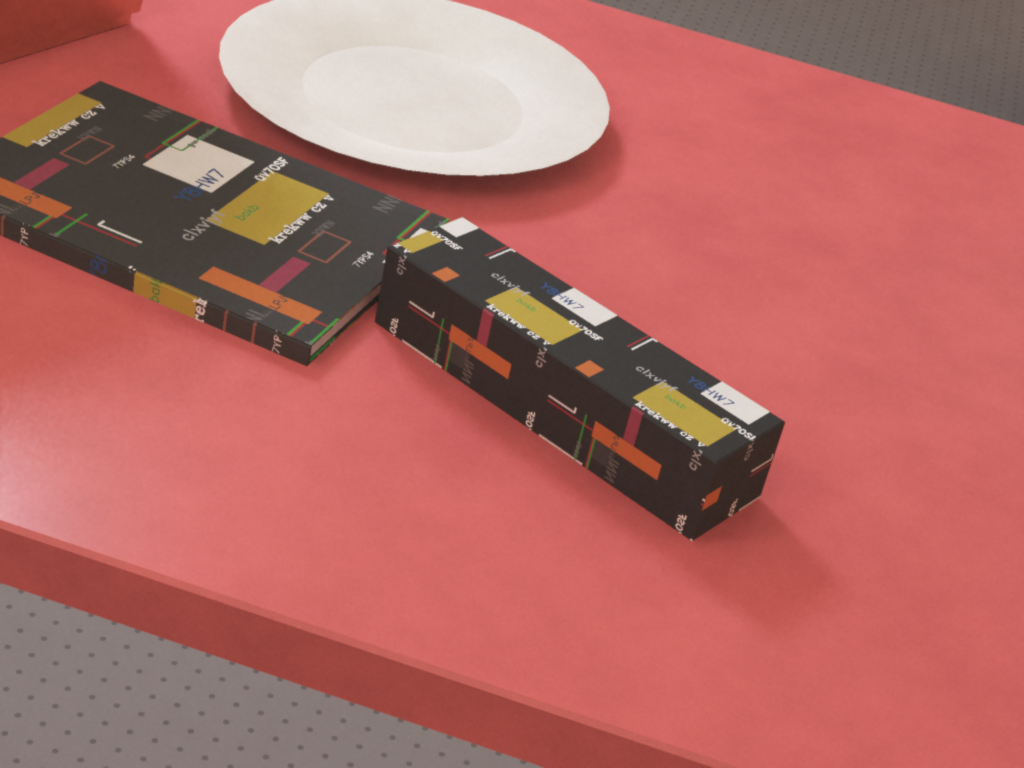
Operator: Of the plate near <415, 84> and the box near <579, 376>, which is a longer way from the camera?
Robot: the plate
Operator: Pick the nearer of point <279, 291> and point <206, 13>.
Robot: point <279, 291>
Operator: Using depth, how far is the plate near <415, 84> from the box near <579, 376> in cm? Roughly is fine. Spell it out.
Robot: thirty-one centimetres
